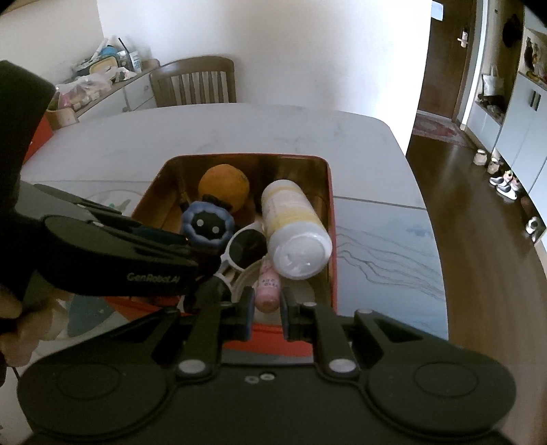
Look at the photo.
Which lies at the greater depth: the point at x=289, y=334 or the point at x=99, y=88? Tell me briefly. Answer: Looks like the point at x=99, y=88.
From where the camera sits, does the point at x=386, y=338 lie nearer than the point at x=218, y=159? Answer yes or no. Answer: yes
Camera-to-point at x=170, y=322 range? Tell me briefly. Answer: Approximately 8.0 cm.
